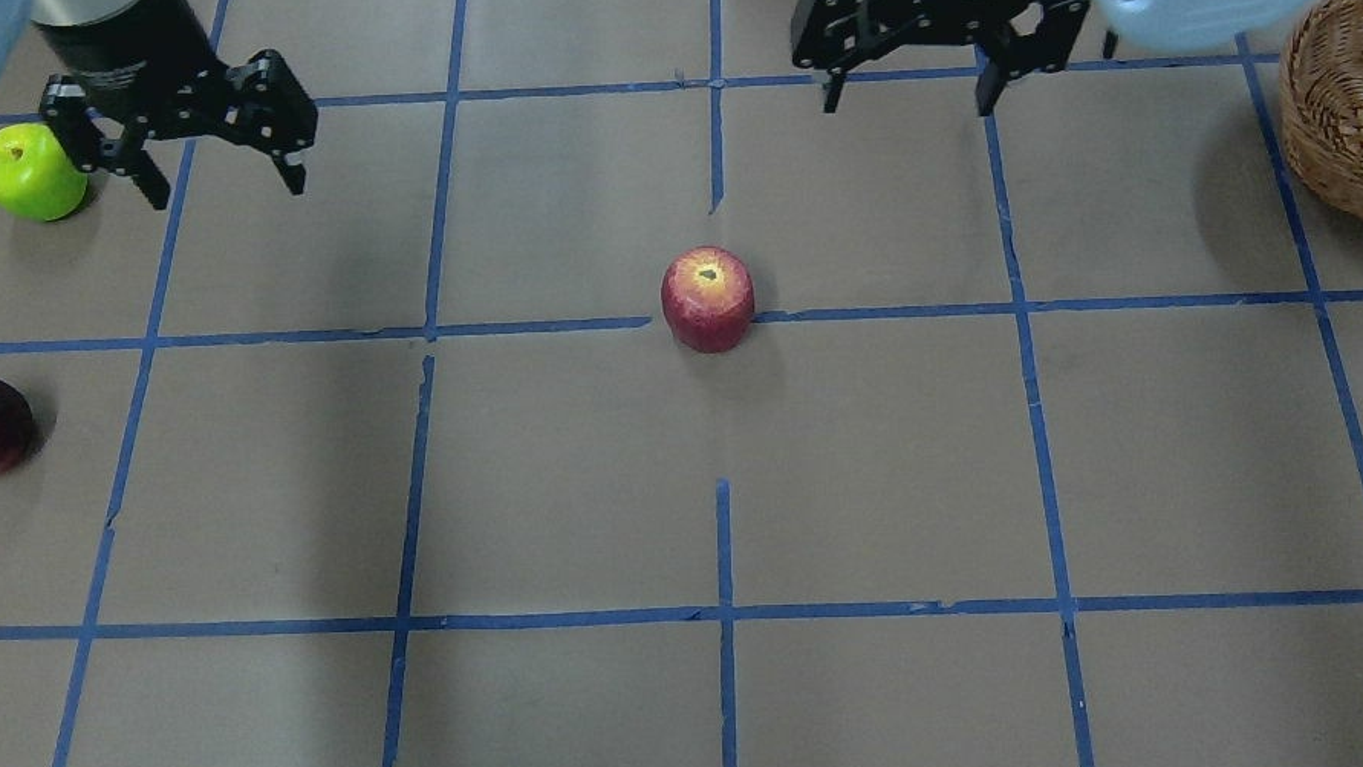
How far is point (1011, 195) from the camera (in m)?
0.916
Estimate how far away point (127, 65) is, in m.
0.573
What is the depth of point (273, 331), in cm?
90.3
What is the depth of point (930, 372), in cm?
85.6
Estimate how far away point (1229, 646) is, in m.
0.757
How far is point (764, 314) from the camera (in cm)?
87.4
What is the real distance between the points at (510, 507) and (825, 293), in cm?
30.8
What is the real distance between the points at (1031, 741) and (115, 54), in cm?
71.1
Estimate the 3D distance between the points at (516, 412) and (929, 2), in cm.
48.7
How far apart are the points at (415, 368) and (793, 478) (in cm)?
32.2
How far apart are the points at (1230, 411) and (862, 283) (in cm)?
30.1
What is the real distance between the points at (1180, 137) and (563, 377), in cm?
57.3
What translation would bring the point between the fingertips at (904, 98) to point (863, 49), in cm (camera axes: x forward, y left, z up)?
-6.7, 3.5, 1.1
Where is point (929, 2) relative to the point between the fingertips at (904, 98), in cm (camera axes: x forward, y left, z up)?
-12.5, 1.3, 1.8
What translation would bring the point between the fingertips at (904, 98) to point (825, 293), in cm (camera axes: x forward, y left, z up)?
25.1, 1.7, -10.6
